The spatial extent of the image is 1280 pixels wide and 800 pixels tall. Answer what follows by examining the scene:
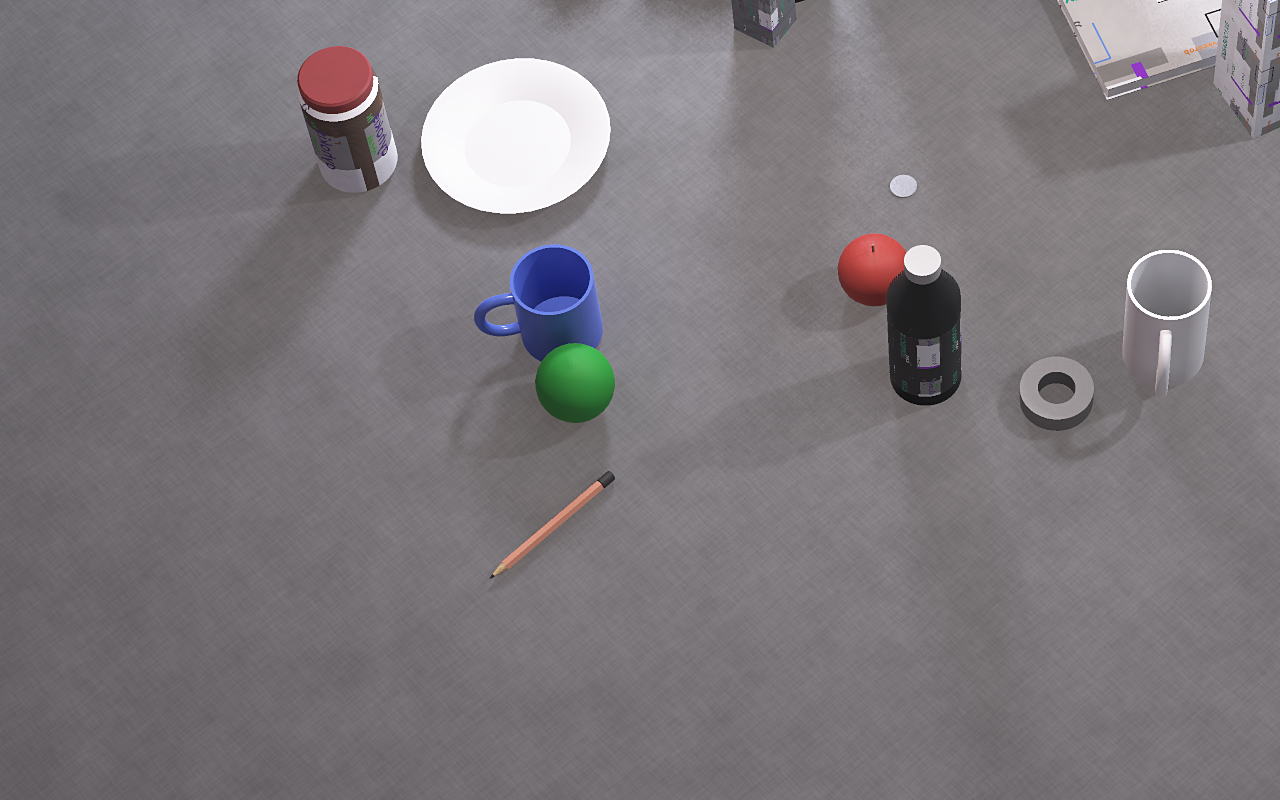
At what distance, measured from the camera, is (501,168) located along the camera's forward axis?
2.911 m

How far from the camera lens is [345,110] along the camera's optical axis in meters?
2.810

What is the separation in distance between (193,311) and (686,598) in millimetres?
537

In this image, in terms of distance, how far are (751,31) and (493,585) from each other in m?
0.605

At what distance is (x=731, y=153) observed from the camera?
114.24 inches

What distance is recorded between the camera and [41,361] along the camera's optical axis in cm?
285.3

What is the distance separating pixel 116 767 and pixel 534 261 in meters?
0.559

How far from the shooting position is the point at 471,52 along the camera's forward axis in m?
2.988

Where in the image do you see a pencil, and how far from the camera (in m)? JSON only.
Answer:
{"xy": [554, 523], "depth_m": 2.710}

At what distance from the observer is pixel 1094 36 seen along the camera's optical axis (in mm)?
2912

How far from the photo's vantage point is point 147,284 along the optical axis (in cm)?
288.6

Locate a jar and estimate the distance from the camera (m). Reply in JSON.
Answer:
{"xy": [346, 119], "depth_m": 2.816}

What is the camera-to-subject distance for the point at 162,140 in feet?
9.737

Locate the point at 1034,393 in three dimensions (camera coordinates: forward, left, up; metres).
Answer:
(2.721, -0.334, 0.006)

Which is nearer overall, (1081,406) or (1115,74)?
(1081,406)

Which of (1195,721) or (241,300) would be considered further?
(241,300)

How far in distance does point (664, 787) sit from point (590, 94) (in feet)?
2.254

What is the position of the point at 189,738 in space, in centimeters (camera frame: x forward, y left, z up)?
(264.7, 37.1, -27.9)
